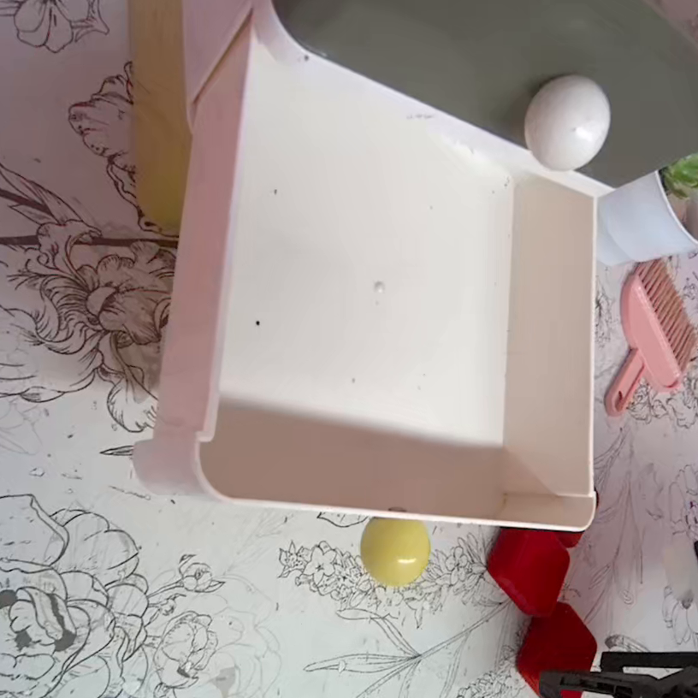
how far is it the white knob at (566, 121) to the pink hand brush at (657, 328)
(Unit: millimeters) Roughly 443mm.
Does the white knob fit in 50mm of space side to side? Yes.
Compute the depth of the pink hand brush in camera coordinates. (Unit: millimeters) Roughly 579mm.
